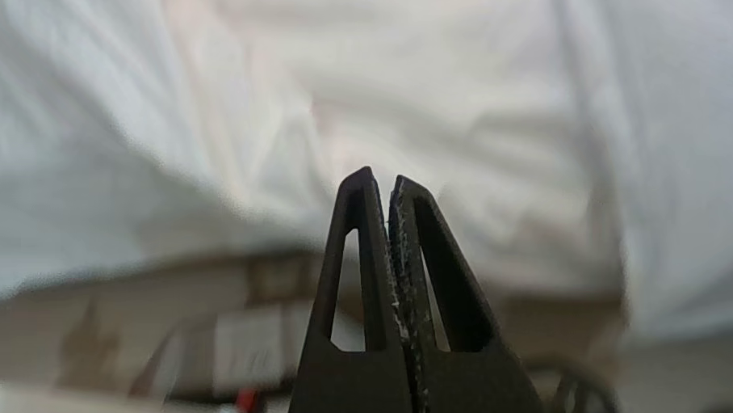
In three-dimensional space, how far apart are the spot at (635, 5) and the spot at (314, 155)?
approximately 10.0 in
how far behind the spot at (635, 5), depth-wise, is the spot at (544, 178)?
approximately 2.4 in
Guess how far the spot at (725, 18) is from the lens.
approximately 14.1 in
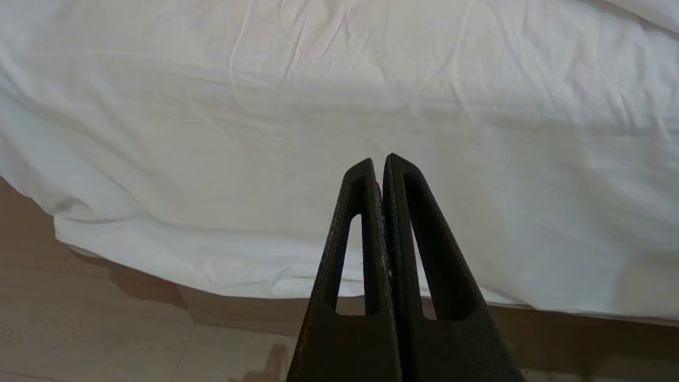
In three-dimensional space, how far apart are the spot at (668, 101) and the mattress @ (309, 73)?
approximately 11.0 in
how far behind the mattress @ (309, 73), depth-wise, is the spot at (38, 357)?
approximately 16.5 in
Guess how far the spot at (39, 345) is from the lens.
approximately 32.5 in
